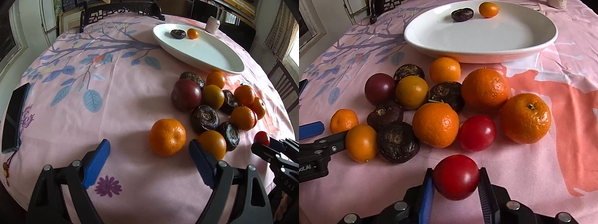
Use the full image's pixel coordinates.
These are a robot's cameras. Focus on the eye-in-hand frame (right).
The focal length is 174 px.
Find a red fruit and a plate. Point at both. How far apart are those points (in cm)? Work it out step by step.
Red fruit: pixel (456, 177), depth ≈ 10.2 cm
Plate: pixel (482, 38), depth ≈ 25.1 cm
Difference across the image ≈ 17.9 cm
Depth difference = 25.1 - 10.2 = 14.9 cm
Straight-line distance = √(difference across the image² + depth difference²) = √(17.9² + 14.9²) = 23.3 cm
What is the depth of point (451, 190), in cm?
10.1
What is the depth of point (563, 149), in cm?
13.8
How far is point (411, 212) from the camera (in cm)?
7.3
